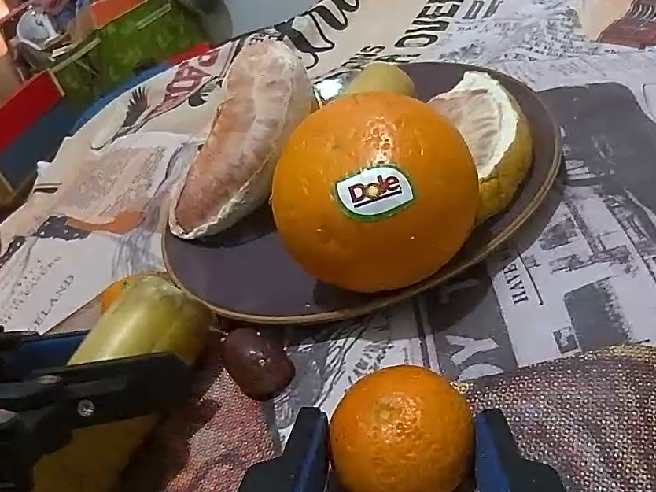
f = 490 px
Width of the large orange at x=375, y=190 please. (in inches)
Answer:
2.5 inches
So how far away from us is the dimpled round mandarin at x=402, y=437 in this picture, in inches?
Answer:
4.2 inches
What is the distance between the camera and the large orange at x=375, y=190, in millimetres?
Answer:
128 millimetres
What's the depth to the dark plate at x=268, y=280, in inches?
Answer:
7.7 inches
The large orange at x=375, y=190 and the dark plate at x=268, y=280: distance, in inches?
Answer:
3.4 inches
